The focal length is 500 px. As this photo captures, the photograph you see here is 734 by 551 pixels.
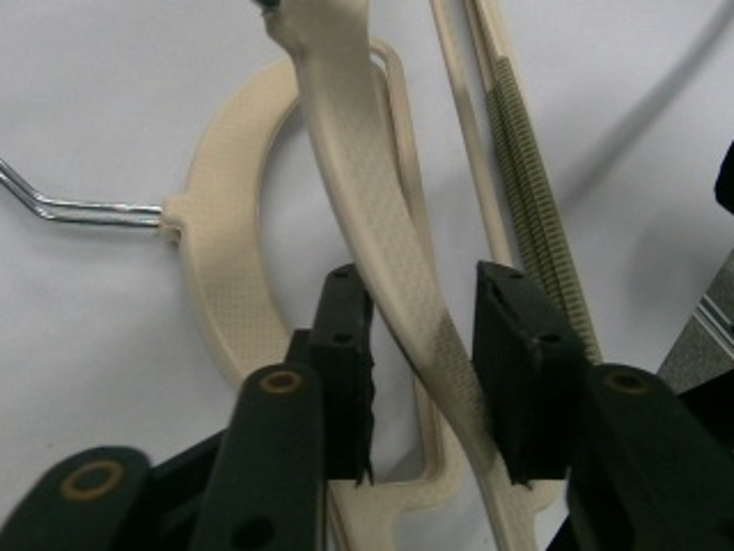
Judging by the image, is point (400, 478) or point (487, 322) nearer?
point (487, 322)

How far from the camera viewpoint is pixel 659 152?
0.236 meters

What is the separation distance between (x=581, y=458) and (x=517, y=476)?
0.043 feet

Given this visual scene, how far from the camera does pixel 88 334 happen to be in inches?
4.81

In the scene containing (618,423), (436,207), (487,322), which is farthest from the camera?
(436,207)

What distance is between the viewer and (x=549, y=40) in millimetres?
241

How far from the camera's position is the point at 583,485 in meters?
0.070

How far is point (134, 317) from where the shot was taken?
0.418 feet

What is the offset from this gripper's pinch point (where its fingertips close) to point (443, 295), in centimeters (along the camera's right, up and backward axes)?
(1.4, 0.1, -4.9)

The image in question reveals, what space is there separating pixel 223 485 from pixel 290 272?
0.317ft

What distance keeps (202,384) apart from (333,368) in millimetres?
64

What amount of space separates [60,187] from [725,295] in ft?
5.026

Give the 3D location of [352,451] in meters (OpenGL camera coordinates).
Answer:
(-0.002, -0.028, -0.078)

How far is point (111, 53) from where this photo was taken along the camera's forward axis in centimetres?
15.5

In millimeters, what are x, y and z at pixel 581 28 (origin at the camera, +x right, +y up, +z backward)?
(111, 128, -255)

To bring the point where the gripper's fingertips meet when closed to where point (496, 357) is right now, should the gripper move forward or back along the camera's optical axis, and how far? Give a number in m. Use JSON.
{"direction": "back", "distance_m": 0.026}

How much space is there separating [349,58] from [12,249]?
0.106m

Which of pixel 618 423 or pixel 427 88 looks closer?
pixel 618 423

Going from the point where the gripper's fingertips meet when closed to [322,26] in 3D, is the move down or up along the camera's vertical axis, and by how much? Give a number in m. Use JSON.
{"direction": "up", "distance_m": 0.039}

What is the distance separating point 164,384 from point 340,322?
0.212 ft

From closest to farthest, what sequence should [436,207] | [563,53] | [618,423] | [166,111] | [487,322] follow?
[618,423] < [487,322] < [166,111] < [436,207] < [563,53]

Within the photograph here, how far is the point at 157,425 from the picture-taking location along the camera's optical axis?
0.392ft

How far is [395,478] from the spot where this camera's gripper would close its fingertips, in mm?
52

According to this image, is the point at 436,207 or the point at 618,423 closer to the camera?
the point at 618,423

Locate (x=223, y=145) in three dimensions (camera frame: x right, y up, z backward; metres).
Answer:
(-0.042, 0.038, -0.145)

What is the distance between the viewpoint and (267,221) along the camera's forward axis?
150mm

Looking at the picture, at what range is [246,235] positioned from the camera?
140 millimetres
